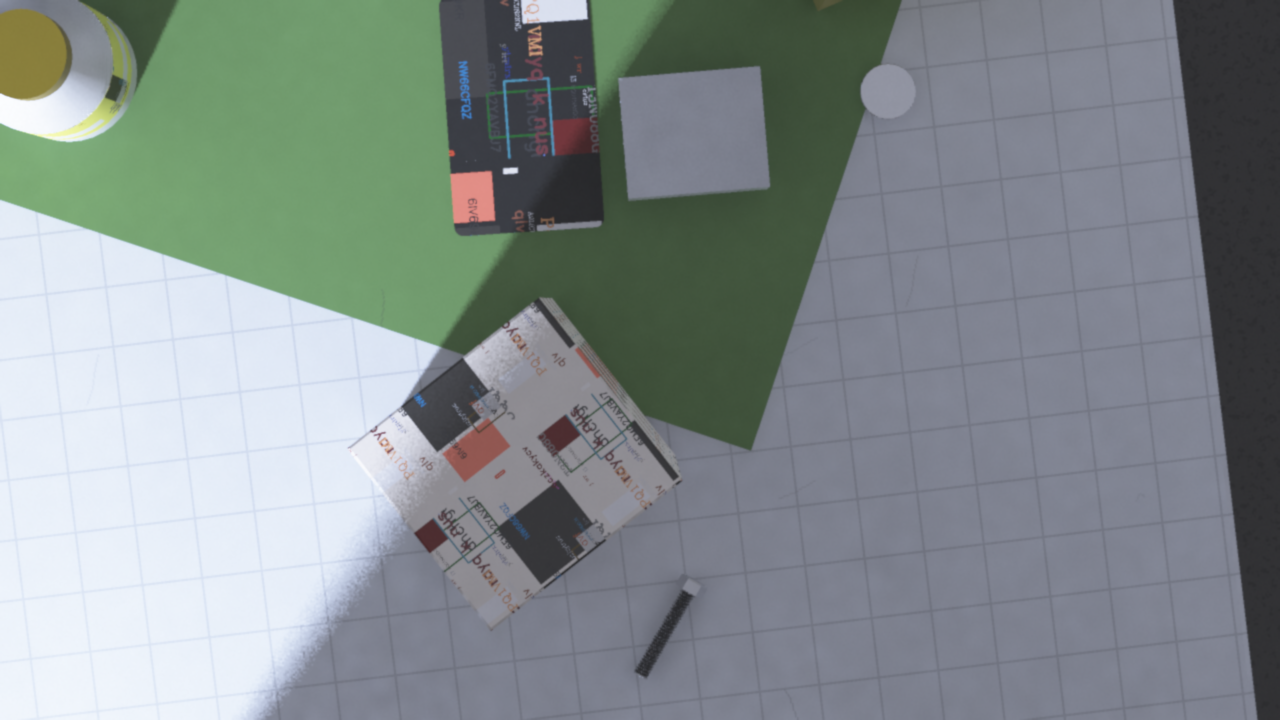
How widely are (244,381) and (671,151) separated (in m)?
0.177

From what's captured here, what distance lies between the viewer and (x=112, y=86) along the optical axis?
4.210ft

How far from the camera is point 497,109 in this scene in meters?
1.338

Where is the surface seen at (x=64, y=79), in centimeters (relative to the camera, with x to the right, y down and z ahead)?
(-19.2, -9.4, 124.3)

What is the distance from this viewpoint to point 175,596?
1.342 m

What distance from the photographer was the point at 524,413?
1148 mm

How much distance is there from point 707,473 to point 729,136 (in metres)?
0.124

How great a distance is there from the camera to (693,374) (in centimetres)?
134.0

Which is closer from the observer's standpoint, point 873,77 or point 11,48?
point 11,48

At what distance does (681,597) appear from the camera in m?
1.336

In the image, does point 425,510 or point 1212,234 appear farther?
point 1212,234

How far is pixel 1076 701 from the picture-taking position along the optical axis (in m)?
1.344

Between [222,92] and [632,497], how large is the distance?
0.910 feet

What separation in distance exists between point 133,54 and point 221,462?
150mm

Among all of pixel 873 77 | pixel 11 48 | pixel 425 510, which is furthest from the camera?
pixel 873 77

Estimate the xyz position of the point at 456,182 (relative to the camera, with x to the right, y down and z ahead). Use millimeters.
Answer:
(-66, -64, 1338)

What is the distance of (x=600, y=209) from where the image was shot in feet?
4.391
